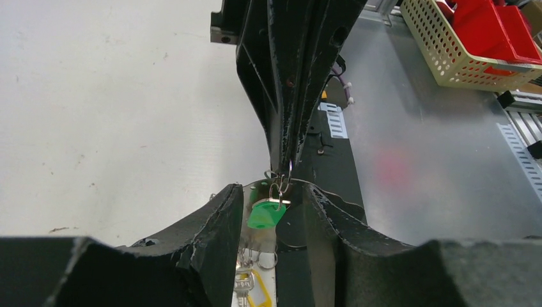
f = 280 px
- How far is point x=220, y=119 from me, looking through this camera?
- 0.401 m
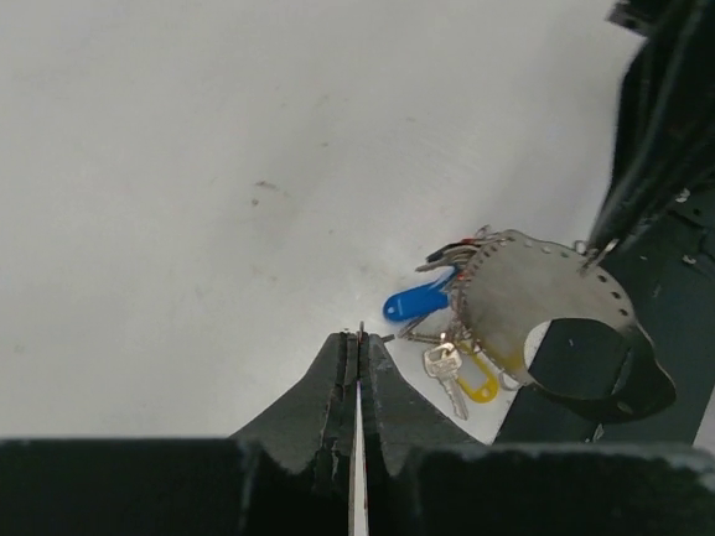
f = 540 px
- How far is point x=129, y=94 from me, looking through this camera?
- 0.423 m
